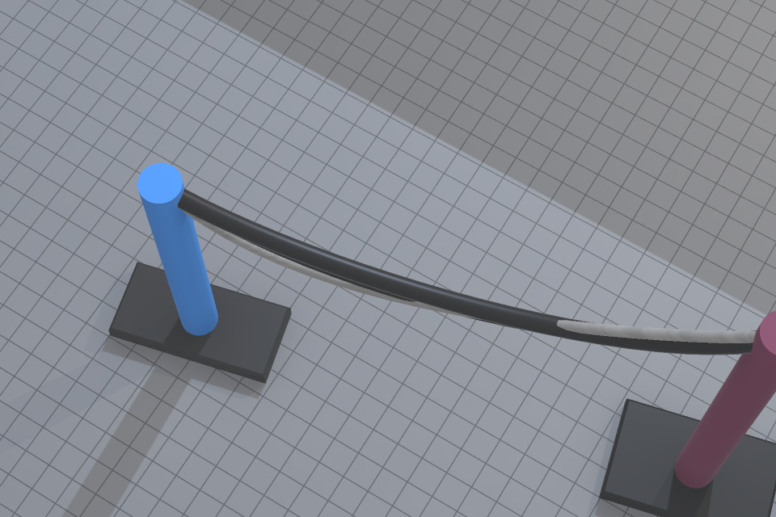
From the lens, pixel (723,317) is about 44.4 inches away.
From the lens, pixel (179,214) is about 36.5 inches away.
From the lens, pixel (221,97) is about 47.1 inches away.
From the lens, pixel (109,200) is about 45.8 inches away.
